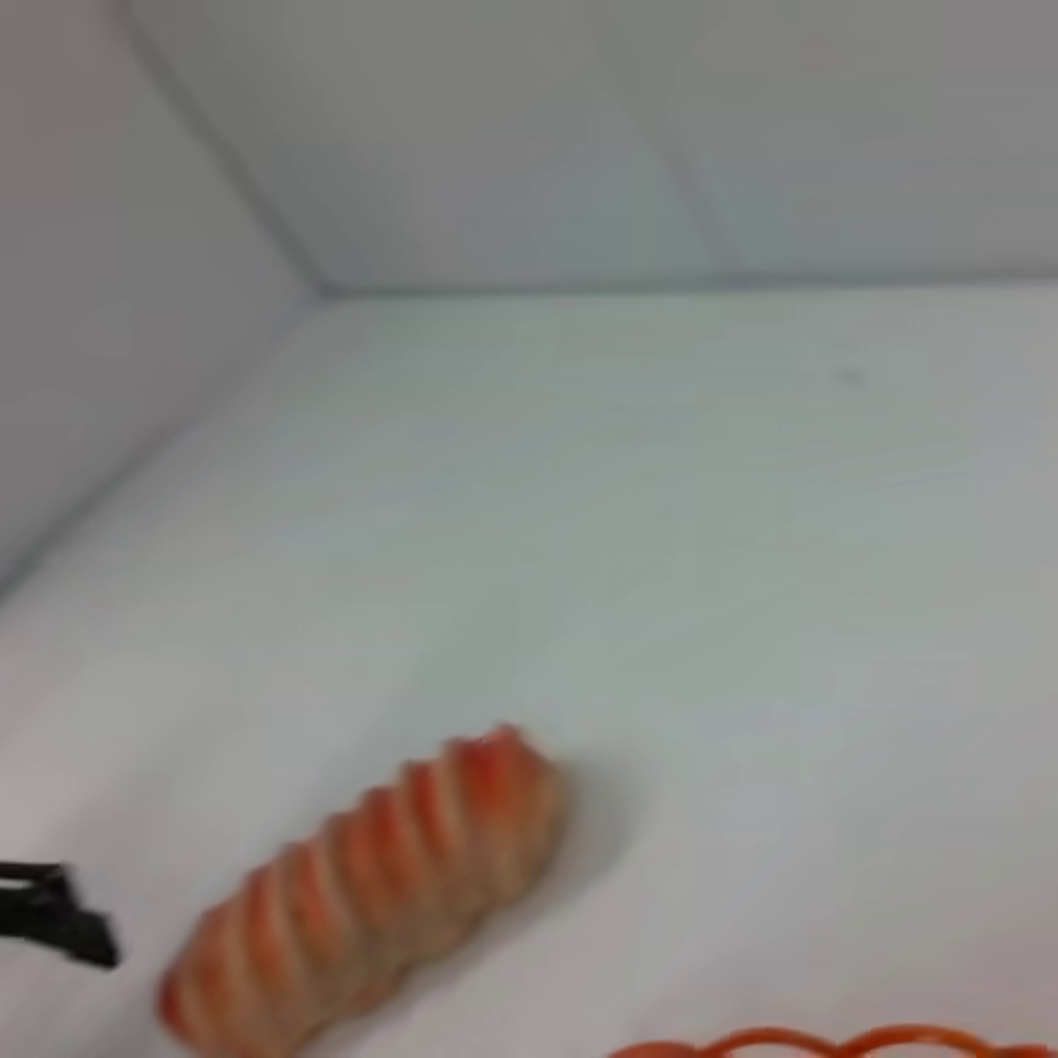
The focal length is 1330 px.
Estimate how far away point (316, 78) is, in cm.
77.2
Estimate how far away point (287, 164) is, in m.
0.874
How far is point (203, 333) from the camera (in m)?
0.945
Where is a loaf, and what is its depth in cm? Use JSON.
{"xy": [325, 926], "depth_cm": 40.2}
